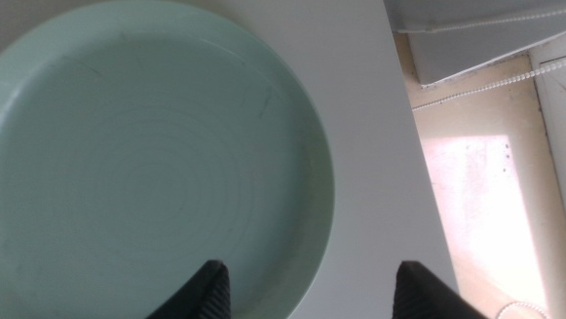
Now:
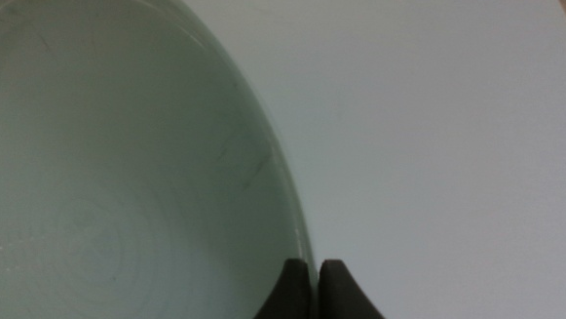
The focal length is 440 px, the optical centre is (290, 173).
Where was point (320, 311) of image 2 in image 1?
on the gripper
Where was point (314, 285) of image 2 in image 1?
on the gripper
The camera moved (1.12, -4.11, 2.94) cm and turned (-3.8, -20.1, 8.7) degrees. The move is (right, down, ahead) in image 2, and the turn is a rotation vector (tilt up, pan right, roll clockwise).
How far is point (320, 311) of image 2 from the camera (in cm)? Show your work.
In image 1: it moves with the camera, so can't triangulate
Depth by eye ≈ 10.3 cm
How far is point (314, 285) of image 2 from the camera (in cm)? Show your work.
In image 1: it moves with the camera, so can't triangulate
Depth by eye ≈ 11.7 cm
